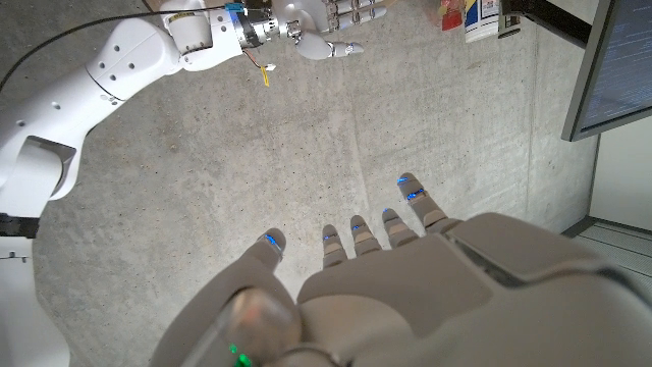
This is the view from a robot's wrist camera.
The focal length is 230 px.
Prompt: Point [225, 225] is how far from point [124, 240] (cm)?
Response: 30.5 centimeters or so.

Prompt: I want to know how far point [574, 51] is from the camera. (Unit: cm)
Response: 134.5 centimeters or so.

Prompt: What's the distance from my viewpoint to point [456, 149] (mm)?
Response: About 1176 millimeters.

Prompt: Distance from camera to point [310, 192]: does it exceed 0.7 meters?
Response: yes

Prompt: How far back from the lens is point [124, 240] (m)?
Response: Roughly 0.743 meters from the viewpoint.

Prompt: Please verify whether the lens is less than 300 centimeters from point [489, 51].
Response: yes

